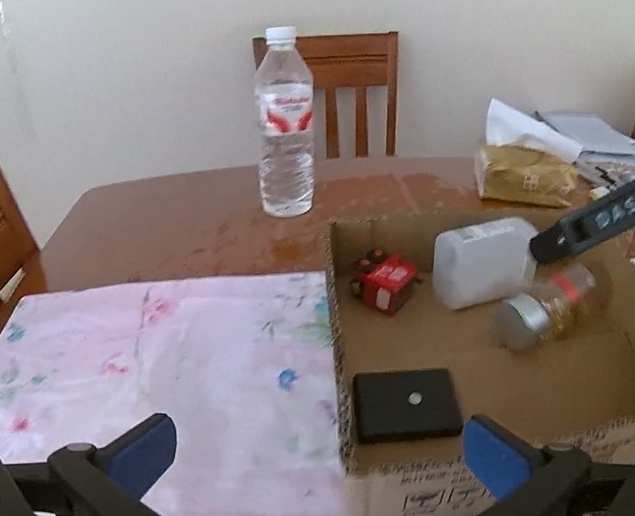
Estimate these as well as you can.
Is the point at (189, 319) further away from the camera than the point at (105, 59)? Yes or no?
no

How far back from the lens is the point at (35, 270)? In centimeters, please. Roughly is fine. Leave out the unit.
48

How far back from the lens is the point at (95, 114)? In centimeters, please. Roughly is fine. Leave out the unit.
120

